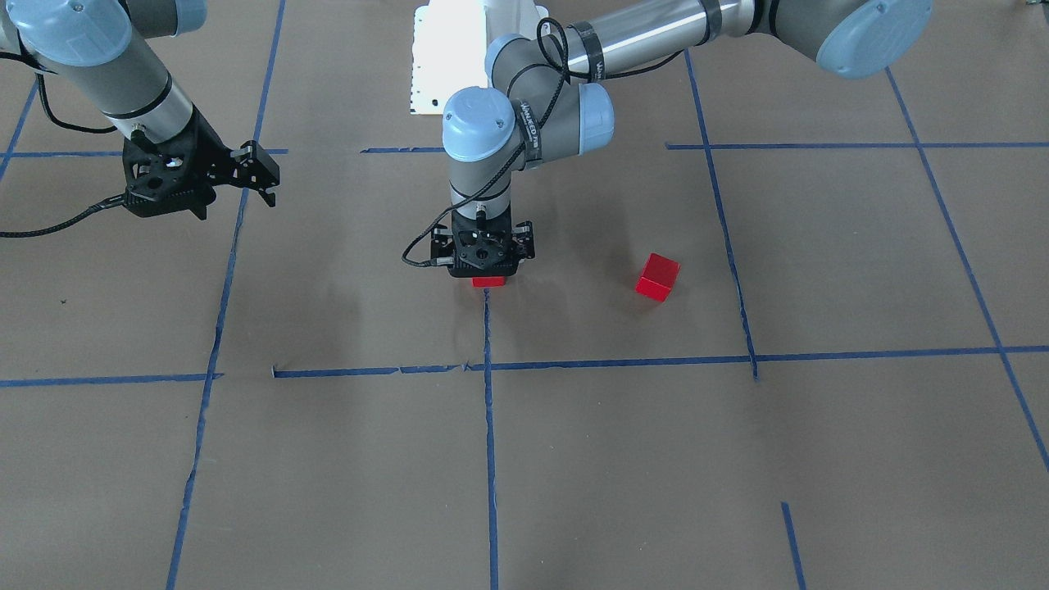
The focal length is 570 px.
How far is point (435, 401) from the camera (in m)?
0.813
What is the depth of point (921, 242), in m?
0.962
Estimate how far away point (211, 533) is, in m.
0.729
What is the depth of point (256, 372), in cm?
81.7
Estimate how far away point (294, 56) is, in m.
1.066
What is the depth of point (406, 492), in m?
0.760
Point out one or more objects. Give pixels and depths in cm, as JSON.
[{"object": "red block tilted", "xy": [656, 281], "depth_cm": 84.9}]
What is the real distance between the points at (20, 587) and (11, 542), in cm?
5.9
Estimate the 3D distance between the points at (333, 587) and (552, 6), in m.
1.087
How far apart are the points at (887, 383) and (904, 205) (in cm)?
33.8
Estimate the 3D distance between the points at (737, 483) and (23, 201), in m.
1.189
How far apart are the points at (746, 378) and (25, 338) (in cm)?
105.8
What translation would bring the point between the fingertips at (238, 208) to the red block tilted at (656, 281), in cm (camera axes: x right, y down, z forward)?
57.9, 9.4, 9.5
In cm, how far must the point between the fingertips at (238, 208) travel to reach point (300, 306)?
17.3
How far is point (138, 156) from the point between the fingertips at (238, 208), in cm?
17.5
